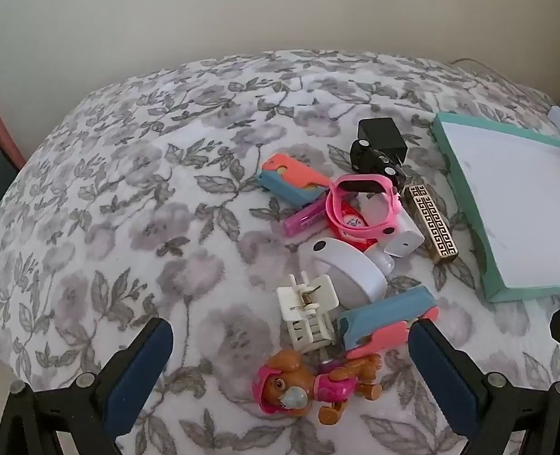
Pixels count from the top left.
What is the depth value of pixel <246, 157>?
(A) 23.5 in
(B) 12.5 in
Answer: (B) 12.5 in
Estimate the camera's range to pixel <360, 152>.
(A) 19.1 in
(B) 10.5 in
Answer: (B) 10.5 in
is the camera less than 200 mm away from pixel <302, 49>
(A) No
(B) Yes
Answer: (A) No
